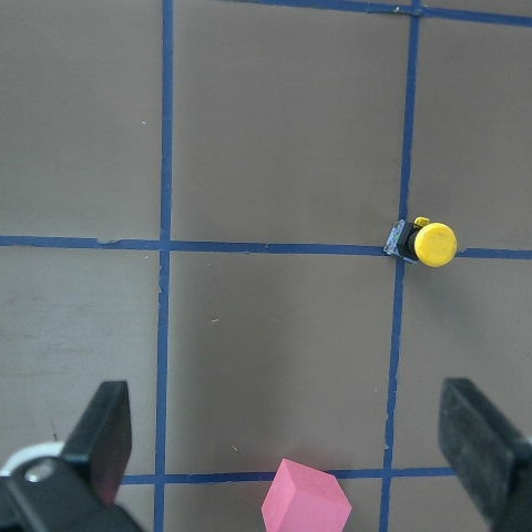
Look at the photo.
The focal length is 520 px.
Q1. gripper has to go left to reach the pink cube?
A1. no

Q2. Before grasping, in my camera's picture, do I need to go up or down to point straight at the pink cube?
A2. down

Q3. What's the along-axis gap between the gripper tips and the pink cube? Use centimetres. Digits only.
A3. 27.1

